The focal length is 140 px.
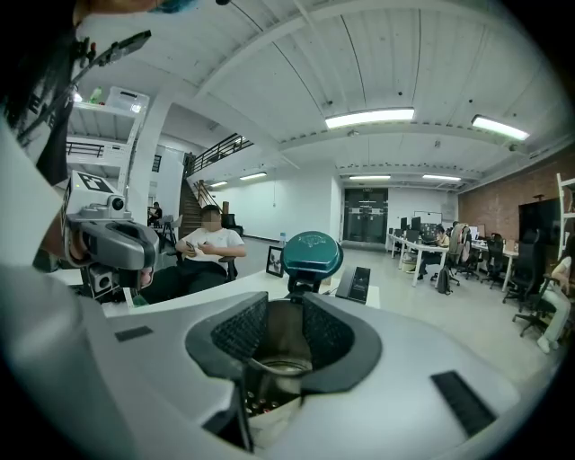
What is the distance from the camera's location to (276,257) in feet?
2.348

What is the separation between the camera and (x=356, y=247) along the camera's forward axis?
17.643ft

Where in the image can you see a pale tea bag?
(270, 430)

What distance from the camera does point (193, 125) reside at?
15.635 ft

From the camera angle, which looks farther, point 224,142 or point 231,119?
point 224,142

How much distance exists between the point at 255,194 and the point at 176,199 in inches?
110.31

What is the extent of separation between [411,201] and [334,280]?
19.127ft

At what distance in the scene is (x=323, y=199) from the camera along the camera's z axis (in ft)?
12.192

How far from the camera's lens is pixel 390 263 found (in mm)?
3290

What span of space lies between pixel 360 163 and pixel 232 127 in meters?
3.531

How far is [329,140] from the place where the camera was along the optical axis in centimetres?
234.9

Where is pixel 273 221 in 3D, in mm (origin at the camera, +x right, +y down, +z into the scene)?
(-466, -203, 4673)

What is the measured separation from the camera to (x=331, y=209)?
366.0 cm

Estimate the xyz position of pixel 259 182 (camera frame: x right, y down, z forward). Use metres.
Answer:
(-1.056, -1.695, 4.941)

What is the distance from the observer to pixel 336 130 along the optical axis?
2221 mm

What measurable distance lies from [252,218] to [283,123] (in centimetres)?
365.4

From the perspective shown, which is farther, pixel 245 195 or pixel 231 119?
pixel 245 195

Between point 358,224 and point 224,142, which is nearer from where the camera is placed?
point 224,142
